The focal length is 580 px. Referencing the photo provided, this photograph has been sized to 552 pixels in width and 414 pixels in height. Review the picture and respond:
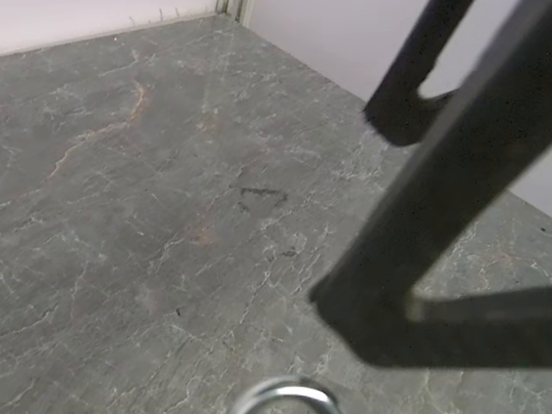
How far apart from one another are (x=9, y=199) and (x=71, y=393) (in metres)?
0.167

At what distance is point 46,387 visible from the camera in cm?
30.1

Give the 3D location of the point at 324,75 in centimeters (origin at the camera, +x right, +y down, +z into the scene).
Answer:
(4.8, -14.0, 70.1)

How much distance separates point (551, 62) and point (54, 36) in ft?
2.100

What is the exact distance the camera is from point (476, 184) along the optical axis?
0.258ft

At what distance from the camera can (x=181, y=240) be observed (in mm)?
425

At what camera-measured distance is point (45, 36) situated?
0.613m

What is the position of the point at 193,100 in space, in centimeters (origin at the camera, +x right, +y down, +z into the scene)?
(-8.7, -9.9, 58.6)

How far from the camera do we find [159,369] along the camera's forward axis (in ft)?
1.093

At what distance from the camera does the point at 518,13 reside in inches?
2.96

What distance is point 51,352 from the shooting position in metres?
0.318

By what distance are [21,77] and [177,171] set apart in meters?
0.192

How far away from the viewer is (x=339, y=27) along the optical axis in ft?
2.336

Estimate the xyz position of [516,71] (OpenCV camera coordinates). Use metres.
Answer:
(0.025, -0.014, 0.071)

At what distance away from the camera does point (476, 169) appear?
0.078 m
